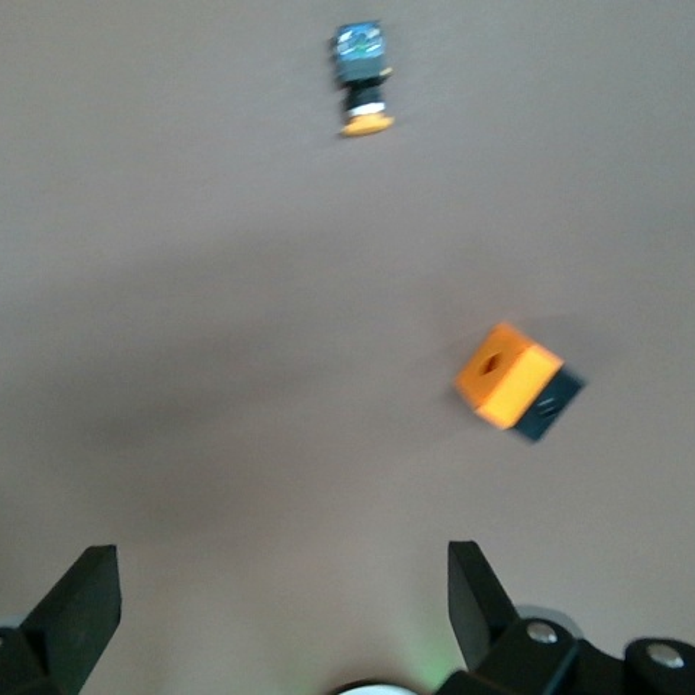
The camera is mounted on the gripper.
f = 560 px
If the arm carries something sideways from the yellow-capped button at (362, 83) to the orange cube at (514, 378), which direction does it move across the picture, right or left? Right.
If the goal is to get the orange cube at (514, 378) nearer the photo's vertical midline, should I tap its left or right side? Right.
